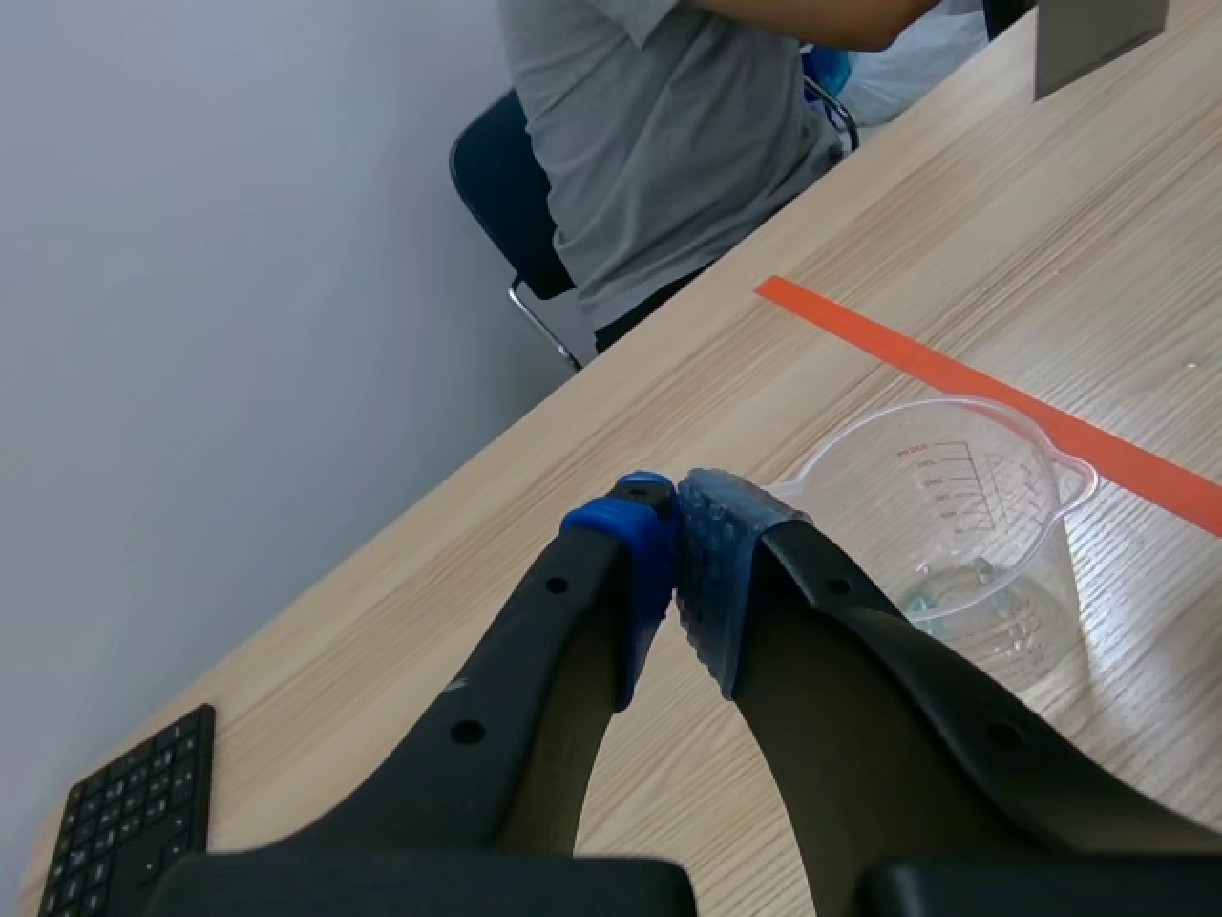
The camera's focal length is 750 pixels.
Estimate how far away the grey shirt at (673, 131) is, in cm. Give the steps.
True size: about 29.4 cm
Opposite edges: (543, 165), (802, 99)
Size in pixels = sqrt((802 - 543)^2 + (165 - 99)^2) = 267 px
Depth = focal length * true size / size in pixels = 750 * 29.4 / 267 = 82.6 cm
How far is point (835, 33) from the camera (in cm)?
70.1
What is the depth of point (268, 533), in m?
0.74
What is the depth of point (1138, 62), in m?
0.48
